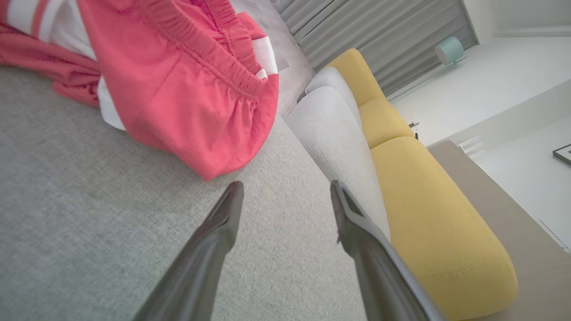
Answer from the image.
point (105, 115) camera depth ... 12.5cm
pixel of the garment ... (178, 85)
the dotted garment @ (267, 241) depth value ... not in the image
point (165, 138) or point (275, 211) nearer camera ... point (165, 138)
